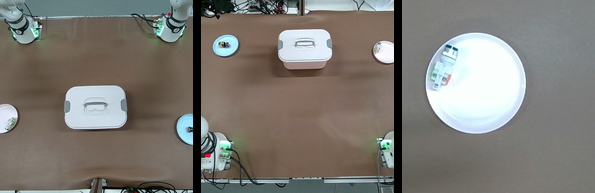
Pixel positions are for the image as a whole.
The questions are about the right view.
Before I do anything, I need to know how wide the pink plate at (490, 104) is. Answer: 18.5 centimetres
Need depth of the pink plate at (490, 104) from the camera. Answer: 59.5 centimetres
